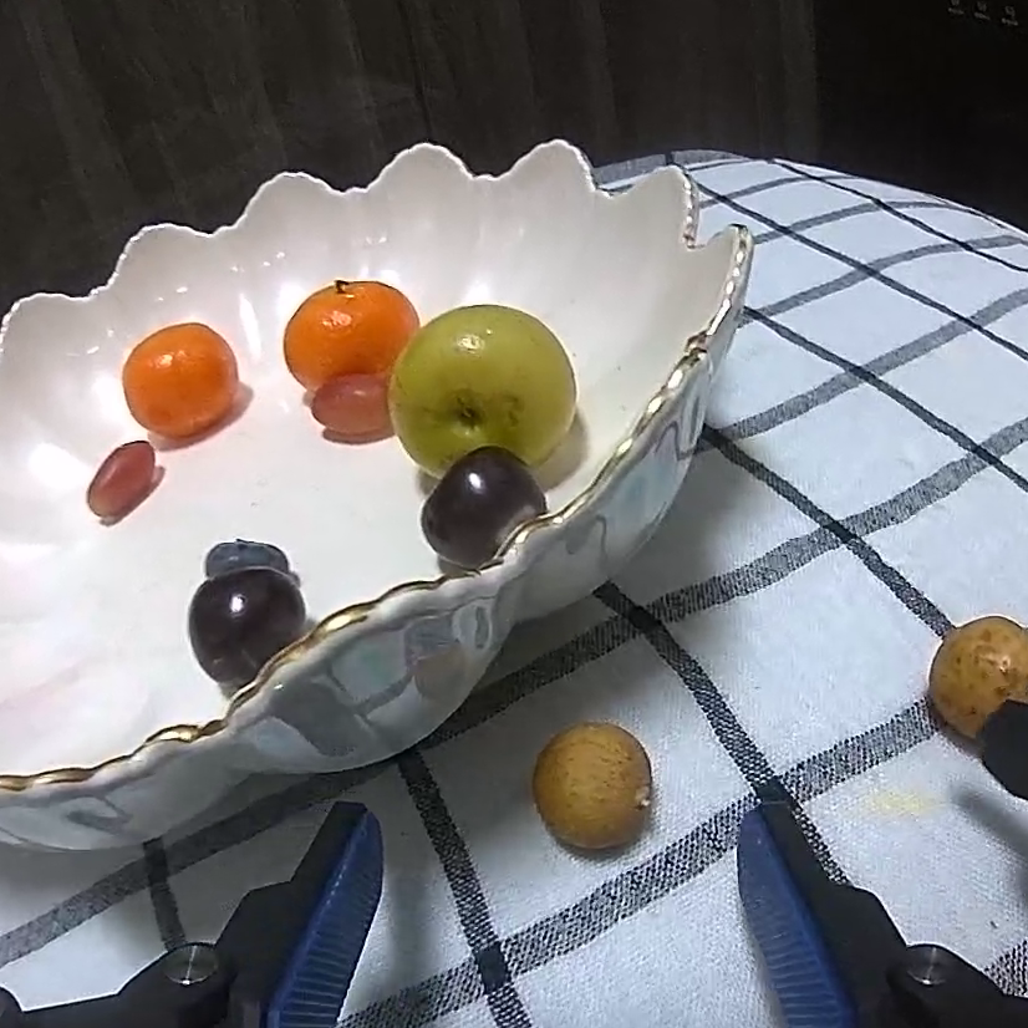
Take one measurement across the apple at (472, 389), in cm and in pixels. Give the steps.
Physical size ≈ 4.6 cm
Edges: (389, 399), (576, 378)
Size in pixels = √((576 − 389)² + (399 − 378)²) = 188 px
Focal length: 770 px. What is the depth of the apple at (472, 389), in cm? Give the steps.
Distance from the camera = focal length × physical size ÷ size in pixels = 770 × 4.6 ÷ 188 = 18.8 cm
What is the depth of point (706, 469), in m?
0.208
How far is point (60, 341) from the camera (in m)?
0.245
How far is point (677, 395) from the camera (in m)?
0.110
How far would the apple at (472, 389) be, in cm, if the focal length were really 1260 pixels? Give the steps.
Distance from the camera = focal length × physical size ÷ size in pixels = 1260 × 4.6 ÷ 188 = 30.8 cm
